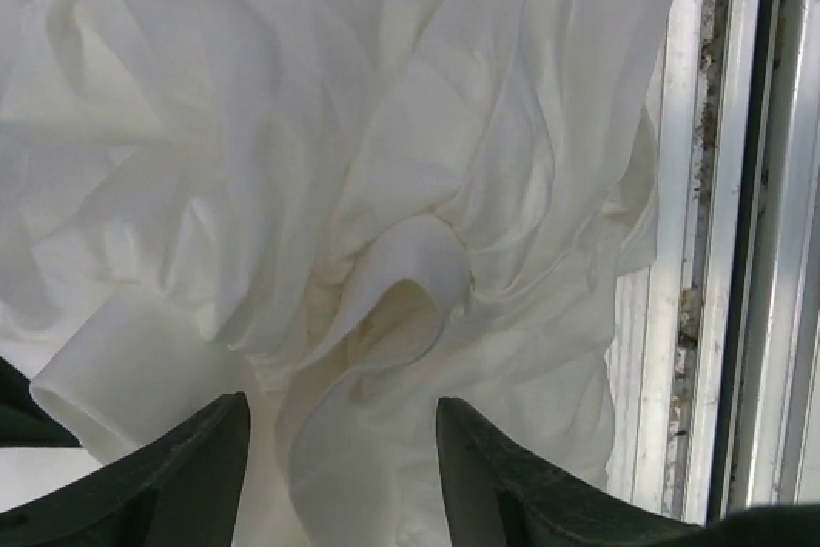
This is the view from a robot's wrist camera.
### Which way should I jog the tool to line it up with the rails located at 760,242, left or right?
right

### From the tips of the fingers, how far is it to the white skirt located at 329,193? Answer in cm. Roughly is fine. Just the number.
5

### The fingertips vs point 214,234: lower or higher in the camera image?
lower

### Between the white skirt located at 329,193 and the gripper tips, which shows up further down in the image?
the gripper tips

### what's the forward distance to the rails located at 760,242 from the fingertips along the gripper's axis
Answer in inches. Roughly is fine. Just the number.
4

